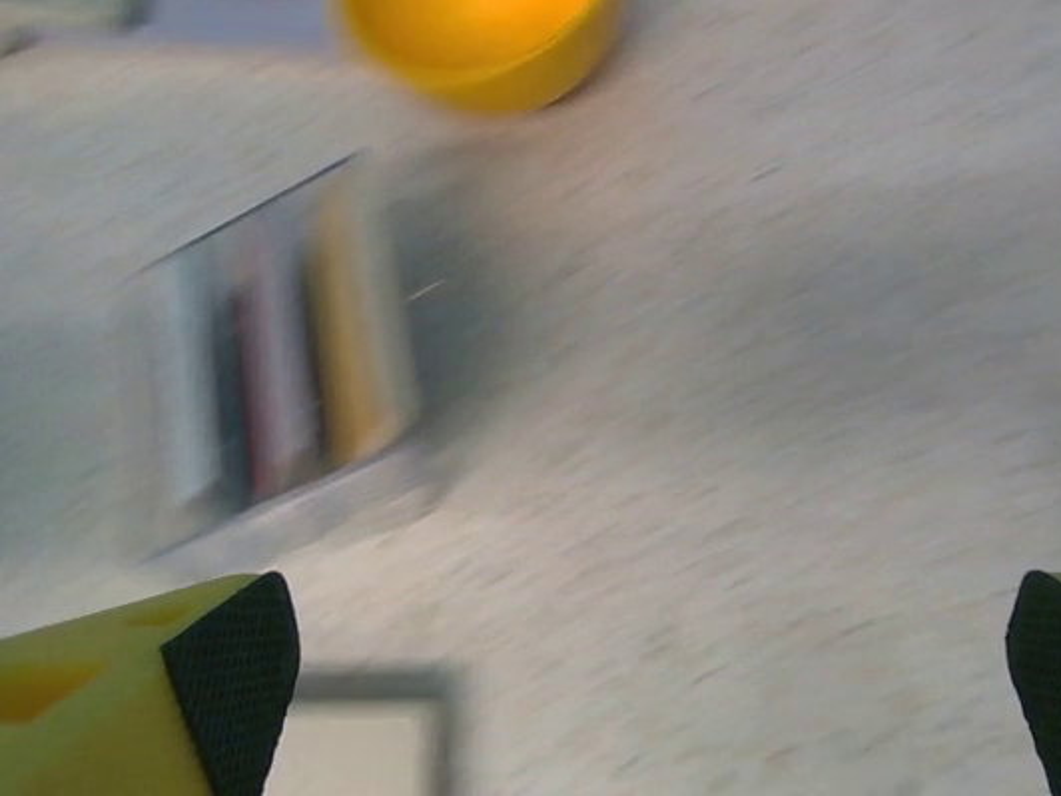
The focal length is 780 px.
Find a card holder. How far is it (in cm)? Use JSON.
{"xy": [272, 388], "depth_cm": 22.3}
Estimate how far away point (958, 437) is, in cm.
24.7
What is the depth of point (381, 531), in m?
0.27
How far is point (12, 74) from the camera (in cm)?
39.1
